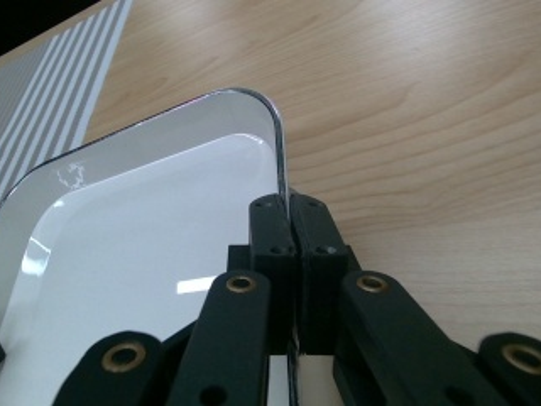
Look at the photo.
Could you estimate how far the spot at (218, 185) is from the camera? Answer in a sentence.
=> In this image, the depth of the spot at (218, 185) is roughly 16.2 centimetres.
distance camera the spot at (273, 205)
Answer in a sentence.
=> The spot at (273, 205) lies at roughly 9.3 centimetres from the camera.
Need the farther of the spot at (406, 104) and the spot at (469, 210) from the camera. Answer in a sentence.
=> Seen from the camera, of the spot at (406, 104) and the spot at (469, 210) the further one is the spot at (406, 104).
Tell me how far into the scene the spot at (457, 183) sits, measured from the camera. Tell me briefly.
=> The spot at (457, 183) sits 16.2 centimetres from the camera.
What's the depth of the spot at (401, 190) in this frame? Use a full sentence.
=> The camera's distance to the spot at (401, 190) comes out to 17.1 centimetres.
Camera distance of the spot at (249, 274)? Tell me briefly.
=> The depth at the spot at (249, 274) is 7.0 centimetres.
